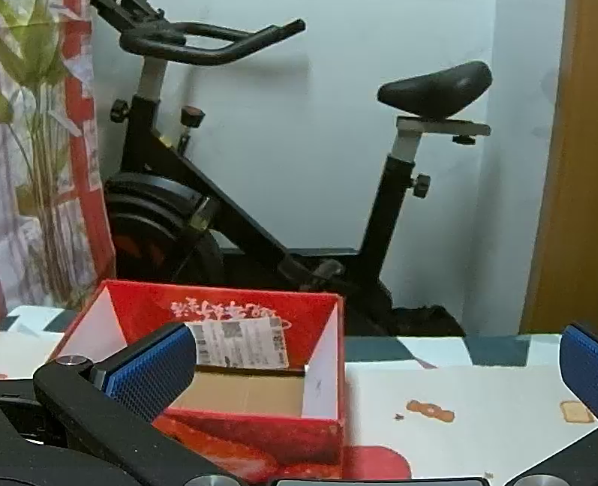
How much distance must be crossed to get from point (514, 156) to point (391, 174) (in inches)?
10.37

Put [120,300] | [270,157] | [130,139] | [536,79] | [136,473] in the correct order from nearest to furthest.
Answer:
1. [136,473]
2. [120,300]
3. [536,79]
4. [130,139]
5. [270,157]

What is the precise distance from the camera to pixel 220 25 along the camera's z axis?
134.4 cm

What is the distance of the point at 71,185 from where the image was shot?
1.00 metres

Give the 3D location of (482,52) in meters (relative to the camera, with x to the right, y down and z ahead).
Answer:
(0.452, -0.476, 1.294)

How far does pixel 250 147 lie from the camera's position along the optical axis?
1.45 meters

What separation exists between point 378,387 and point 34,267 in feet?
2.00

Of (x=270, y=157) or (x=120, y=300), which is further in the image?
(x=270, y=157)

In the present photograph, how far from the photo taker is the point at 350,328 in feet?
4.30

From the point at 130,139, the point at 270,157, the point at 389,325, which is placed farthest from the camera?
the point at 270,157

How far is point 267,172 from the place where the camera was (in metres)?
1.47

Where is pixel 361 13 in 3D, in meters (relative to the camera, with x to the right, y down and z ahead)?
(0.144, -0.565, 1.295)

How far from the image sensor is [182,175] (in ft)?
4.00

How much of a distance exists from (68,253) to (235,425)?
66.4cm

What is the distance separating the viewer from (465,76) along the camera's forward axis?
99.8 centimetres

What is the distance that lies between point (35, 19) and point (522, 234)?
0.97m

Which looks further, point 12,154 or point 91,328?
point 12,154

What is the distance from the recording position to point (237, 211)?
123.6 cm

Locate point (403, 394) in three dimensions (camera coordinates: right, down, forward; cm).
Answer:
(12.6, 19.1, 67.6)

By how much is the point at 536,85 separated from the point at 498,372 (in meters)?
0.56

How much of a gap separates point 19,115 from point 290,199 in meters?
0.81

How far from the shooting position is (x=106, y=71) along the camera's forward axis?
134.1 cm

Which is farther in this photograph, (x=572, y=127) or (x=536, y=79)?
(x=536, y=79)
